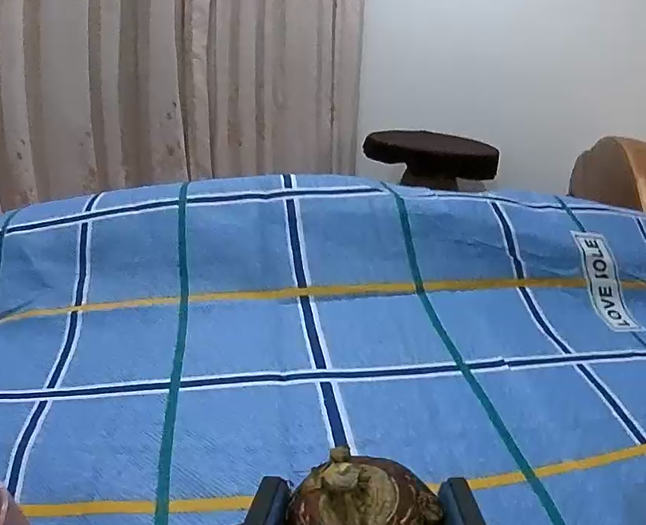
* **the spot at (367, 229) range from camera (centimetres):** 32.7
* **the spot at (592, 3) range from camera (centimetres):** 185.1
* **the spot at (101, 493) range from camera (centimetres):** 16.3
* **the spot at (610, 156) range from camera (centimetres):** 133.6
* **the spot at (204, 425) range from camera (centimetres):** 20.2
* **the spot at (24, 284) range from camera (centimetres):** 30.0
